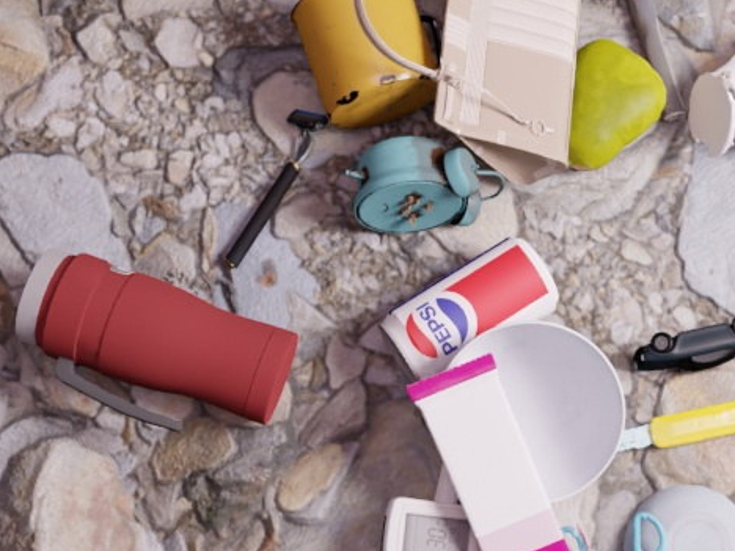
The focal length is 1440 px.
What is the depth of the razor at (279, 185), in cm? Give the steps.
Edges: (313, 111), (225, 272)
Actual size parallel to the image plane ~ 15.0 cm
Size in the image = sqrt((313 - 225)**2 + (272 - 111)**2) = 183 px
Depth = focal length * actual size / size in the image = 1440 * 15.0 / 183 = 118.0 cm
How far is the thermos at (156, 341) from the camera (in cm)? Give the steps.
Edges: (20, 298), (280, 401)
Actual size parallel to the image plane ~ 21.5 cm
Size in the image = sqrt((280 - 20)**2 + (401 - 298)**2) = 280 px
Depth = focal length * actual size / size in the image = 1440 * 21.5 / 280 = 110.6 cm
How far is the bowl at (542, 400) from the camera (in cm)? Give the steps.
Edges: (488, 331), (598, 479)
Actual size parallel to the image plane ~ 14.4 cm
Size in the image = sqrt((598 - 488)**2 + (479 - 331)**2) = 184 px
Depth = focal length * actual size / size in the image = 1440 * 14.4 / 184 = 112.7 cm
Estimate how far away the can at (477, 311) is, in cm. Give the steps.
Edges: (401, 355), (545, 265)
Actual size parallel to the image plane ~ 13.5 cm
Size in the image = sqrt((545 - 401)**2 + (355 - 265)**2) = 170 px
Depth = focal length * actual size / size in the image = 1440 * 13.5 / 170 = 114.4 cm
